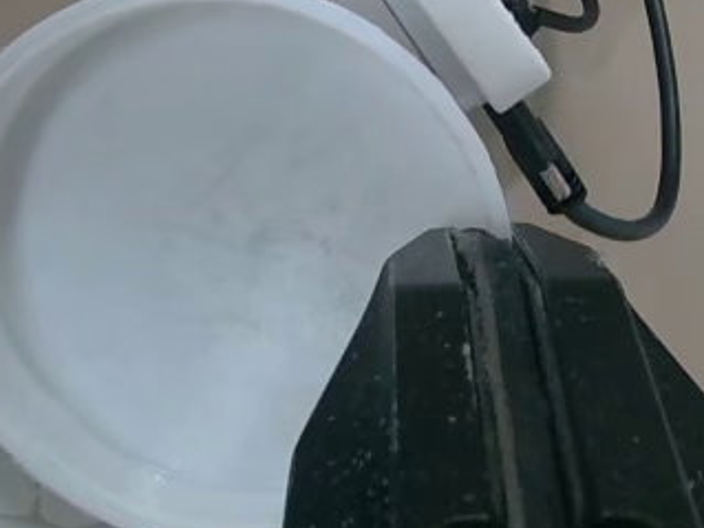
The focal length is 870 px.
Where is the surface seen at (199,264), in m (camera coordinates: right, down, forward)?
(-0.019, 0.000, 0.111)

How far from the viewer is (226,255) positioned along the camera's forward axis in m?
0.111

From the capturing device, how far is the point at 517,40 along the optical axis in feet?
0.498

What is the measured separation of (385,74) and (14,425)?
59 millimetres

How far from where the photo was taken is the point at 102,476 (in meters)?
0.108

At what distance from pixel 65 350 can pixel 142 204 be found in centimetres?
2.0

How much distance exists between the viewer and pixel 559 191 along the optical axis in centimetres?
18.9

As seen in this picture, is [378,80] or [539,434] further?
[378,80]

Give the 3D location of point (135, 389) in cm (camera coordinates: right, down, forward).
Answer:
(-2.6, 1.5, 11.1)

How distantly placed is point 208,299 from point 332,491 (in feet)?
0.174

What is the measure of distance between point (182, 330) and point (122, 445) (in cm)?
1.5

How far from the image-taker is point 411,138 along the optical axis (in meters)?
0.100

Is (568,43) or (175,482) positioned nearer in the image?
(175,482)

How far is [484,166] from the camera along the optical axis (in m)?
0.099

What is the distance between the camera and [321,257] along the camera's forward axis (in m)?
0.110

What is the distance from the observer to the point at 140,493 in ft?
0.359

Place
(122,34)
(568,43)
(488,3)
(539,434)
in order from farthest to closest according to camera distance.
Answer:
(568,43), (488,3), (122,34), (539,434)

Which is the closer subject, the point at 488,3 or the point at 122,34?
the point at 122,34

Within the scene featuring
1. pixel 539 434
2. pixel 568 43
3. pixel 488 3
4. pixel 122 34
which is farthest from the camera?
pixel 568 43

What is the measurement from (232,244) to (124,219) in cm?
1.3

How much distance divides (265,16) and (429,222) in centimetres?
3.1

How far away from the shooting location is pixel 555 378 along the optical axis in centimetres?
6.6

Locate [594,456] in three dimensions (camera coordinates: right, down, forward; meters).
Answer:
(0.017, 0.013, 0.061)
